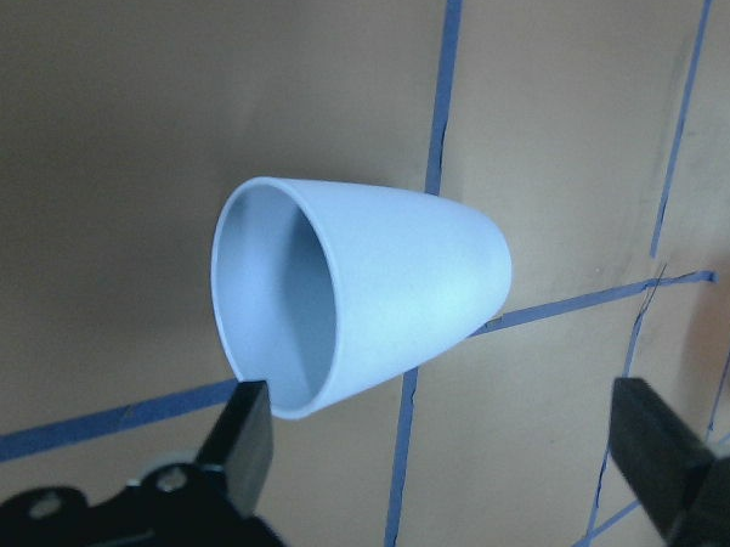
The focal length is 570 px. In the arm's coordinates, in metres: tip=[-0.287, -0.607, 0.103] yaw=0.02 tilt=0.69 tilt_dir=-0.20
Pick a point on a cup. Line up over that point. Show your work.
Cup: at (344, 282)
Spot straight below the gripper: (376, 350)
Error right in the image ≈ -0.010 m
Error up in the image ≈ 0.026 m
Image right, in the arm's axes = (cos(yaw), sin(yaw)) = (cos(0.02), sin(0.02)) = (1.000, 0.020)
Image up, in the arm's axes = (-sin(yaw), cos(yaw)) = (-0.020, 1.000)
Move = error right * image right + error up * image up = -0.010 * (1.000, 0.020) + 0.026 * (-0.020, 1.000) = (-0.011, 0.026) m
Target = tip + move = (-0.287, -0.607) + (-0.011, 0.026) = (-0.298, -0.581) m
Length of the move = sqrt((-0.011)^2 + 0.026^2) = 0.028 m
Lined up already (within 0.02 m)? 0.028 >= 0.02, so no
